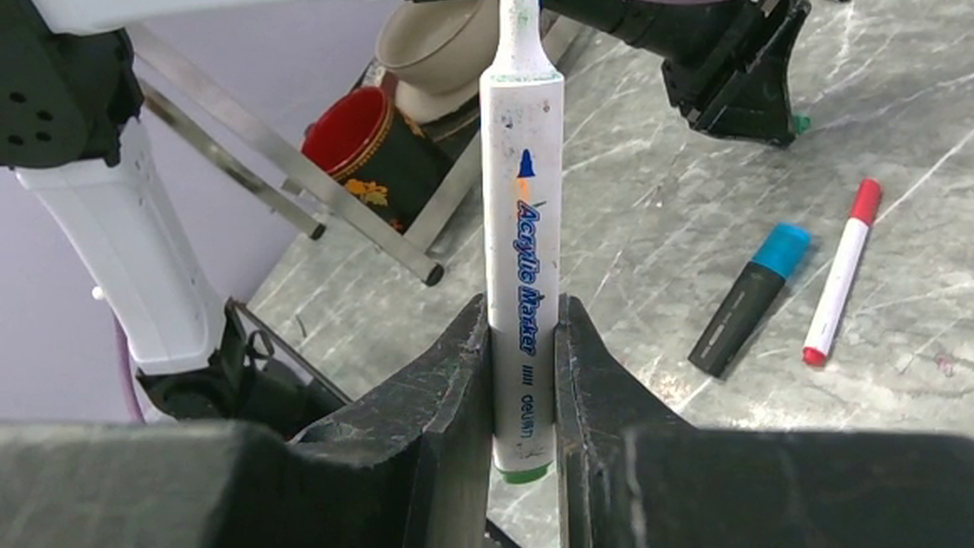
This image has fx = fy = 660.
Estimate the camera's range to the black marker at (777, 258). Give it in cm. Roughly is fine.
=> 40 centimetres, roughly.
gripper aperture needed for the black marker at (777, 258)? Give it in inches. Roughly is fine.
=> About 1 inch.
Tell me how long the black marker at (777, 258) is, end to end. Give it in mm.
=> About 104 millimetres.
